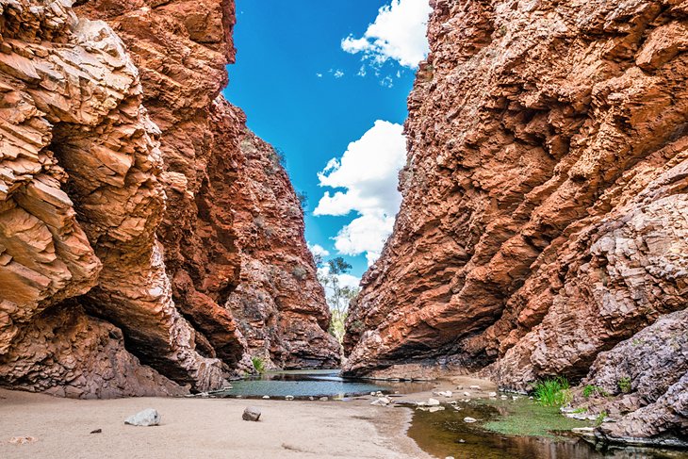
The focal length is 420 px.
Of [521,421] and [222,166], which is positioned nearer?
[521,421]

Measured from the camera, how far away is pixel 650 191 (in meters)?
13.6

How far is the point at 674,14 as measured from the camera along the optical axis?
14.6 m

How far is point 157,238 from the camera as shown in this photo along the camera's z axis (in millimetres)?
18812

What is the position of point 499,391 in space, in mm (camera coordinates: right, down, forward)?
(6192, 6435, 16812)

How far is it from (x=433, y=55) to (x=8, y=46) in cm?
3198

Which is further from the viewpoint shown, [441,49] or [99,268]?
[441,49]

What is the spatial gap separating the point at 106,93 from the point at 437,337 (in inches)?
836

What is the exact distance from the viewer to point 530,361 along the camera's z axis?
1609cm

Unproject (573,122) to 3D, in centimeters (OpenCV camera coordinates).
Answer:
(1008, -472, 1861)

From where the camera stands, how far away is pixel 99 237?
11.9 m

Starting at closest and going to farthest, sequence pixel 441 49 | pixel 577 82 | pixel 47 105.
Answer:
pixel 47 105 → pixel 577 82 → pixel 441 49

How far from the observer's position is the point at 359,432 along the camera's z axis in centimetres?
855

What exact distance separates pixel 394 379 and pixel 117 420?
20.9 meters

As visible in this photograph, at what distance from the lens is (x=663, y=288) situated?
442 inches

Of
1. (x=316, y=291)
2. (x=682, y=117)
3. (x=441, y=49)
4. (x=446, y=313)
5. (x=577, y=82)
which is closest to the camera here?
(x=682, y=117)

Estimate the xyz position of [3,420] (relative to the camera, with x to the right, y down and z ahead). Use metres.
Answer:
(-5.98, 3.36, 7.43)

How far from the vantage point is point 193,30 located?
69.4 ft

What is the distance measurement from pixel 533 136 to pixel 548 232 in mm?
5244

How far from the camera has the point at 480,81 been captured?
2528 centimetres

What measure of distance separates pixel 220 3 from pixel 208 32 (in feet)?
5.28

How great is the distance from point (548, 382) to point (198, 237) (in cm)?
1818

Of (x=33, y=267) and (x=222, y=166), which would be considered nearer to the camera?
(x=33, y=267)
